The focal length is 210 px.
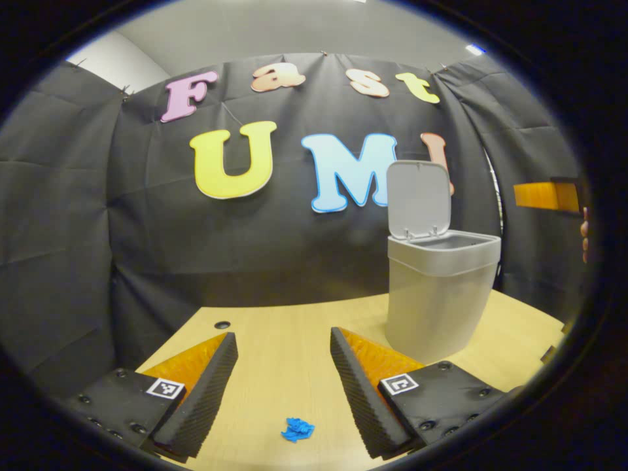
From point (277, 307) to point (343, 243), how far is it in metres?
0.39

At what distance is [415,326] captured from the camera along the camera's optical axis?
372mm

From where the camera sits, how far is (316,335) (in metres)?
0.57

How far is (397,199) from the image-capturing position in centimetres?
51.8

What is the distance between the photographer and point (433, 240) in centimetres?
51.9

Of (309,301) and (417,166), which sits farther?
(309,301)

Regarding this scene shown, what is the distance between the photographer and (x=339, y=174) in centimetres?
77.2

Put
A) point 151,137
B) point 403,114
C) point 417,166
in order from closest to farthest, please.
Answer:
point 417,166 → point 151,137 → point 403,114

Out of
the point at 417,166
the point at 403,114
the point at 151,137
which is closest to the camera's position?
the point at 417,166

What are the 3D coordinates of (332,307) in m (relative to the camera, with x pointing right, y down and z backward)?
(0.080, 0.313, -0.769)

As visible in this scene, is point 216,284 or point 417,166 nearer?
point 417,166

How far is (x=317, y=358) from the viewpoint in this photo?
0.46 metres

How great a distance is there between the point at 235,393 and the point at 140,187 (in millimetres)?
938

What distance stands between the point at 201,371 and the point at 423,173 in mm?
648

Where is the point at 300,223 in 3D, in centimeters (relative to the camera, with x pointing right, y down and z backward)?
(-4.9, -5.1, -77.3)

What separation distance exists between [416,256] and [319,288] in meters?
0.51

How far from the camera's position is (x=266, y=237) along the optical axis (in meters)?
0.76

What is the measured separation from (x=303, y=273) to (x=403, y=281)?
0.44 m

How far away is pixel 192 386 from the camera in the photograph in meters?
0.06

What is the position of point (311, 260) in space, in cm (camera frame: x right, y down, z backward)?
(-1.0, 10.8, -79.1)

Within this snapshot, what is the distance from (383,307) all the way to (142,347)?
1232 mm

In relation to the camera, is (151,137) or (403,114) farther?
(403,114)

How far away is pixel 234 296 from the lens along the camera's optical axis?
759mm
